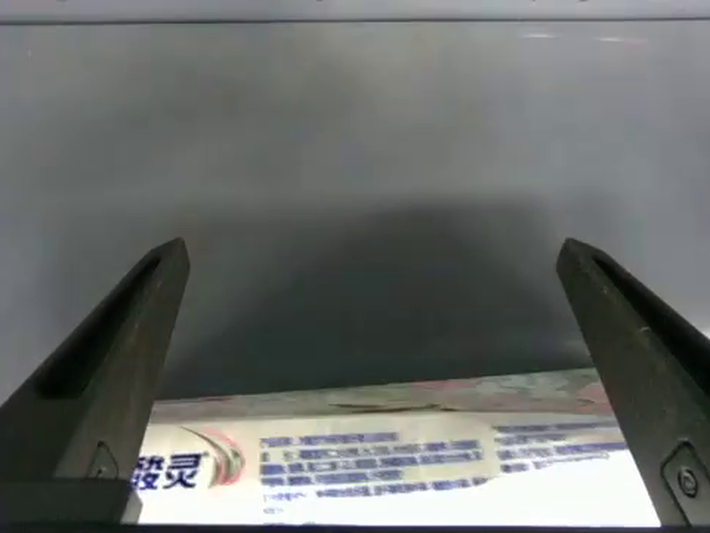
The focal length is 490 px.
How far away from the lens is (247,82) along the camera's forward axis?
201 mm

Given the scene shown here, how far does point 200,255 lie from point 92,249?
3.8 centimetres

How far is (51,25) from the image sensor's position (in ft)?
0.620

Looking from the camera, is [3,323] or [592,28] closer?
[3,323]

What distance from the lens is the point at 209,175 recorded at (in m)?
0.188

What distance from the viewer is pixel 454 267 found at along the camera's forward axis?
0.197 meters

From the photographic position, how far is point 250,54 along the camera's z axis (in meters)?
0.204

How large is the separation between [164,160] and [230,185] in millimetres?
27

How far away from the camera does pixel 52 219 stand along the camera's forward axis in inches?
6.81

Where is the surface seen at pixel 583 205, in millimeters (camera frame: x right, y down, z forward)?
(97, -26, 211)

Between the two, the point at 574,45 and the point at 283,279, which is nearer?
the point at 283,279

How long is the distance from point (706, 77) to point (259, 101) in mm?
214

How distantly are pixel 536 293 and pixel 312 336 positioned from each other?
9.2 centimetres

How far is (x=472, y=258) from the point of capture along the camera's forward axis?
0.199 metres

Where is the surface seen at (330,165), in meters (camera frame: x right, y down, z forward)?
(-0.010, -0.041, 0.197)

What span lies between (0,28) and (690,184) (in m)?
0.295

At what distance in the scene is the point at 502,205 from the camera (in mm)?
206

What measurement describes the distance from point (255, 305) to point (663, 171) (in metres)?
0.188

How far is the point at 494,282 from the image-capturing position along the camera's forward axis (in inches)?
7.82

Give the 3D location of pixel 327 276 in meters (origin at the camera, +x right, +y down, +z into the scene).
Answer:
(-0.011, 0.004, 0.188)

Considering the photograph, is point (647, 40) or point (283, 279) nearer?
point (283, 279)
